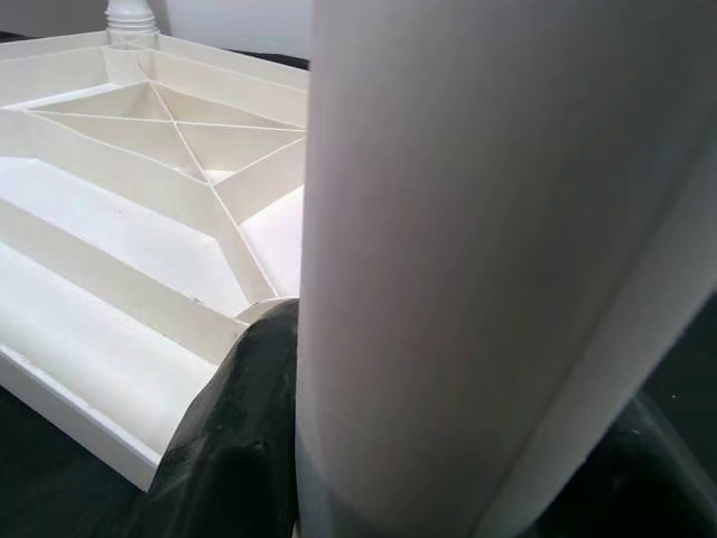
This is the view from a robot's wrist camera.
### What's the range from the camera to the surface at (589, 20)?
Its depth is about 0.042 m.

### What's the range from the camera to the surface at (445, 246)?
Its depth is about 0.052 m.

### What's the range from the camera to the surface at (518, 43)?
Its depth is about 0.044 m.

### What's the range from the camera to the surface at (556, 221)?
Its depth is about 0.048 m.

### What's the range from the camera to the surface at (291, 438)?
Its depth is about 0.061 m.

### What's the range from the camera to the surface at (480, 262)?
Its depth is about 0.051 m.

